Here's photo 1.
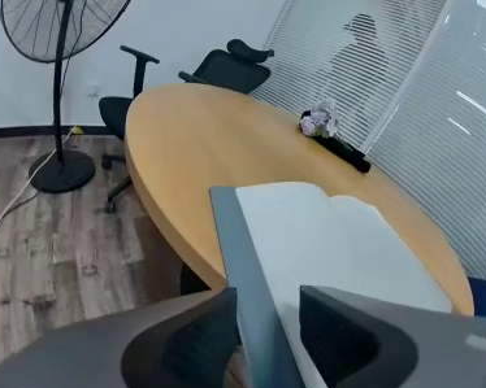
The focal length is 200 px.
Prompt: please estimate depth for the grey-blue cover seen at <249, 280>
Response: 0.129m.

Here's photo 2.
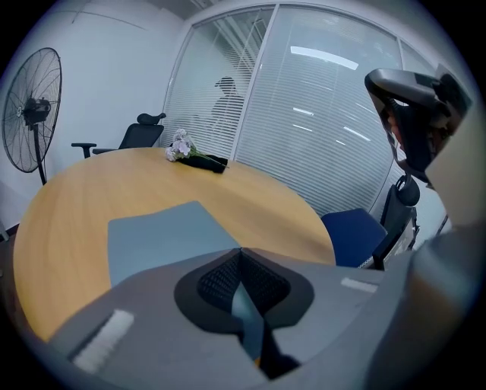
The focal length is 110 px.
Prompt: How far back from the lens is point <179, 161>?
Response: 0.475m.

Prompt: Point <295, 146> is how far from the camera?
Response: 0.672m.

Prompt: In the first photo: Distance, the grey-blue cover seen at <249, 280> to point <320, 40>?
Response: 1.424m.

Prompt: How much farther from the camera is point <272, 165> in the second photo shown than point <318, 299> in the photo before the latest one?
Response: 0.697m.

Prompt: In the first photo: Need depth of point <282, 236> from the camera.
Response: 0.157m.

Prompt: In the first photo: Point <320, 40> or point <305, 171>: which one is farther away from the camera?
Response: Point <320, 40>.

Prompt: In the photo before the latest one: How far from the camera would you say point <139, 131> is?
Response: 0.218m.

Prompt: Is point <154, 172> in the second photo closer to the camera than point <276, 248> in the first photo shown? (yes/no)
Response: No.

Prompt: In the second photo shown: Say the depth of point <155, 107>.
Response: 0.987m.

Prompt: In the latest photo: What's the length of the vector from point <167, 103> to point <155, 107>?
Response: 0.143m.

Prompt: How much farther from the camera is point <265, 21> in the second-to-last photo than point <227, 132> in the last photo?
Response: 0.377m.

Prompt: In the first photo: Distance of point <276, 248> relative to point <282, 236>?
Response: 0.019m.

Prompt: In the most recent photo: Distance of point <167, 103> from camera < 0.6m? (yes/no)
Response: No.

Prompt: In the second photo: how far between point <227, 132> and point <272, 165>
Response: 0.431m.

